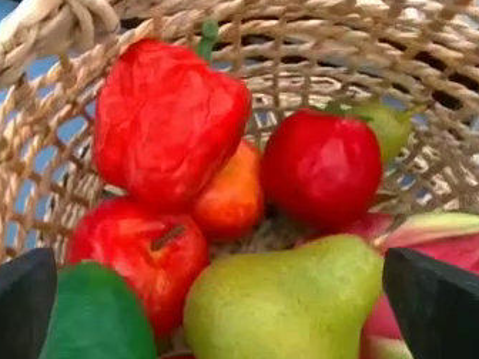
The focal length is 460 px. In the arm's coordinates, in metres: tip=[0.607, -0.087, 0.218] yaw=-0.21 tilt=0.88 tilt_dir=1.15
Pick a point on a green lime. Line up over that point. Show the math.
Green lime: at (90, 355)
Where the gripper would land: (146, 344)
Offset right in the picture ~ -0.023 m
Offset up in the picture ~ -0.007 m
Picture right, in the arm's axes = (cos(yaw), sin(yaw)) = (cos(-0.21), sin(-0.21)) = (0.978, -0.208)
Picture up, in the arm's axes = (-sin(yaw), cos(yaw)) = (0.208, 0.978)
Move = offset right * picture right + offset up * picture up = -0.023 * (0.978, -0.208) + (-0.007) * (0.208, 0.978) = (-0.024, -0.002) m
Goal = tip + move = (0.607, -0.087) + (-0.024, -0.002) = (0.583, -0.089) m
Distance to move = sqrt((-0.024)**2 + (-0.002)**2) = 0.024 m
Already lined up (within 0.02 m)? 0.024 >= 0.02, so no
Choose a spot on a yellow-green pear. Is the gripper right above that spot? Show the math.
Yellow-green pear: at (280, 321)
Where the gripper would land: (146, 344)
Offset right in the picture ~ 0.054 m
Offset up in the picture ~ 0.009 m
Picture right, in the arm's axes = (cos(yaw), sin(yaw)) = (cos(-0.21), sin(-0.21)) = (0.978, -0.208)
Picture up, in the arm's axes = (-sin(yaw), cos(yaw)) = (0.208, 0.978)
Move = offset right * picture right + offset up * picture up = 0.054 * (0.978, -0.208) + 0.009 * (0.208, 0.978) = (0.055, -0.002) m
Goal = tip + move = (0.607, -0.087) + (0.055, -0.002) = (0.662, -0.089) m
Distance to move = sqrt(0.055**2 + (-0.002)**2) = 0.055 m
Lined up (within 0.02 m)? 0.055 >= 0.02, so no
